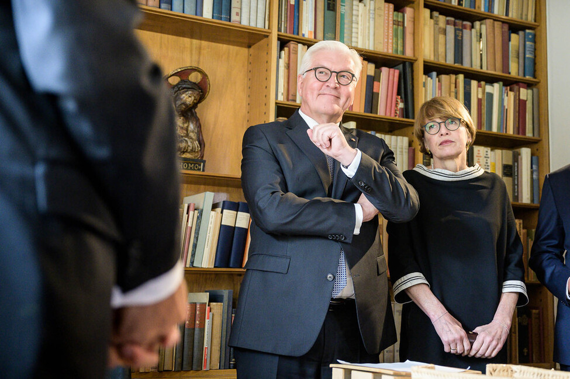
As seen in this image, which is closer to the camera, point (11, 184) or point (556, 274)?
point (11, 184)

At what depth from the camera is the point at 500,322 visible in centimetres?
205

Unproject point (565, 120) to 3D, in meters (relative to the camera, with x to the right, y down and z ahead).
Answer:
(1.72, -0.42, 3.47)

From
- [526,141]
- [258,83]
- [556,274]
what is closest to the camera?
[556,274]

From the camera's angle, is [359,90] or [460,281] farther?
[359,90]

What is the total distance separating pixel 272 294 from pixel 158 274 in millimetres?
1150

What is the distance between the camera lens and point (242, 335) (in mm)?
1753

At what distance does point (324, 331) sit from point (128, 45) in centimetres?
133

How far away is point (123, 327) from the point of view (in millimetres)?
634

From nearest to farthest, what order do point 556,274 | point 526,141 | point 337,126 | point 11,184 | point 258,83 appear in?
1. point 11,184
2. point 337,126
3. point 556,274
4. point 258,83
5. point 526,141

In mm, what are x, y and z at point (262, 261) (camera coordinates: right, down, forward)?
(-70, 230, 1795)

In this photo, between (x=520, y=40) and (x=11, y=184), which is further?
(x=520, y=40)

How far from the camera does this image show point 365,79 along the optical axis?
3092 millimetres

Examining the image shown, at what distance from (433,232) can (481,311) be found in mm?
335

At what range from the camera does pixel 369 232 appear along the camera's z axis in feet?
6.16

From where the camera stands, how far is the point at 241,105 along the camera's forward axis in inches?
120

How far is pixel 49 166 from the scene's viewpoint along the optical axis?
0.54 m

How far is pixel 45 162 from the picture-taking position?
0.54 metres

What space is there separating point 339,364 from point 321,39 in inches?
82.7

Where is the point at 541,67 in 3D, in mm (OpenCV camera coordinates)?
(1609, -766, 3551)

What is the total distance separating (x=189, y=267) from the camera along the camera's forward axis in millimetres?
2580

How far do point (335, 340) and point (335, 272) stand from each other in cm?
21

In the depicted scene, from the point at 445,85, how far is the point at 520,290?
5.01 feet
